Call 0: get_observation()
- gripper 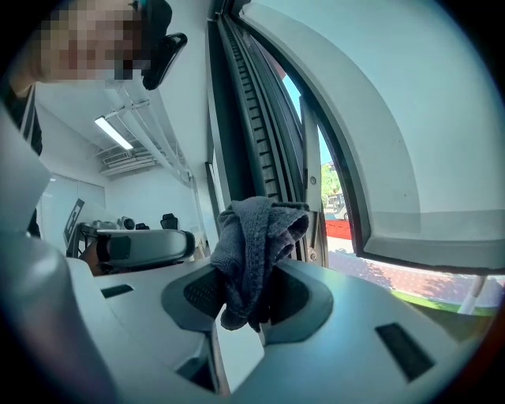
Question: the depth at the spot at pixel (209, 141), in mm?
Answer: Looks like 1220 millimetres.

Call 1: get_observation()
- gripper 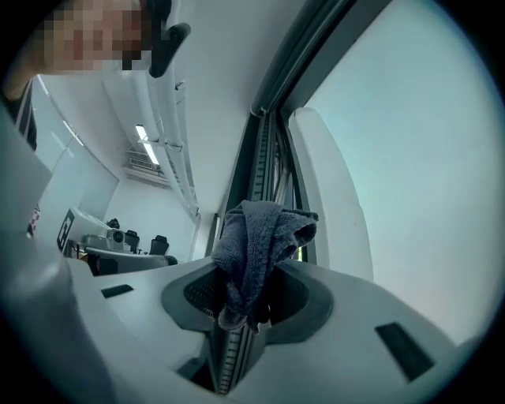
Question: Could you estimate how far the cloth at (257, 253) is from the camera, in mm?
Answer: Roughly 75 millimetres from the viewpoint.

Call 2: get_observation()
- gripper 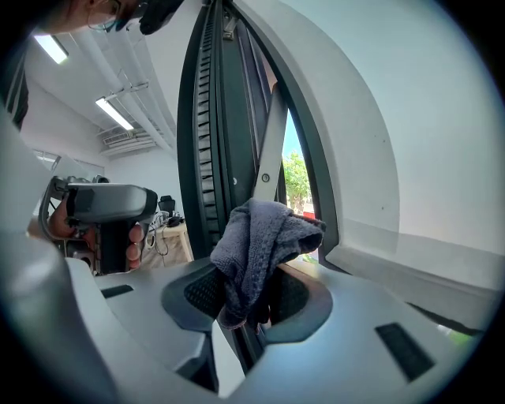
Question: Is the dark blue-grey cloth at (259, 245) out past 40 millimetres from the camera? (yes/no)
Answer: Yes.

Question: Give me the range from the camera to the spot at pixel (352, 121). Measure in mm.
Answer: I'd estimate 106 millimetres.

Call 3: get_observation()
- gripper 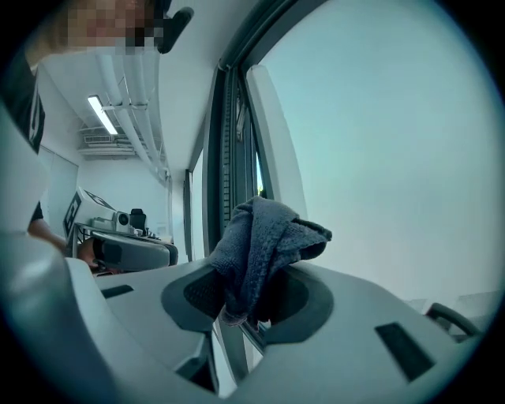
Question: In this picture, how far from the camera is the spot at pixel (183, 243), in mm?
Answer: The spot at pixel (183, 243) sits about 2407 millimetres away.

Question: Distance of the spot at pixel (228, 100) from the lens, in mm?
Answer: Somewhere near 281 millimetres.

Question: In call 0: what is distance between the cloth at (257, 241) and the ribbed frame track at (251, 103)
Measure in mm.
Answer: Best guess: 148 millimetres.

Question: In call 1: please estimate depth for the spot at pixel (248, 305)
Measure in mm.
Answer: That's 73 millimetres.

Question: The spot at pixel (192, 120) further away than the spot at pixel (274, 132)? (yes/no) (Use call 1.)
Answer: Yes.

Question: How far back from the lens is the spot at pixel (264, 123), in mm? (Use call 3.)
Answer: It's about 323 millimetres away.

